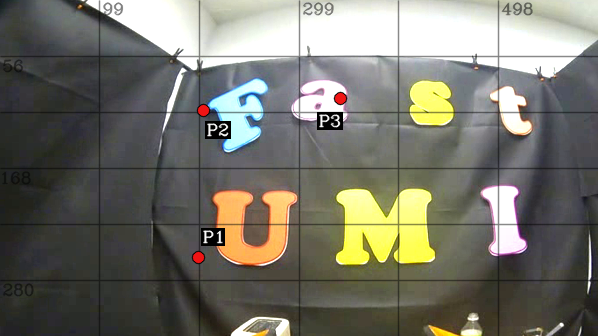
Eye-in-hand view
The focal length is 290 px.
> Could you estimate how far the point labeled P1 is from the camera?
91.7 cm
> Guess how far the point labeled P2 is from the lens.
121.2 cm
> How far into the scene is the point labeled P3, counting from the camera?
113.3 cm
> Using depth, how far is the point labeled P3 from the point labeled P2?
60.3 cm
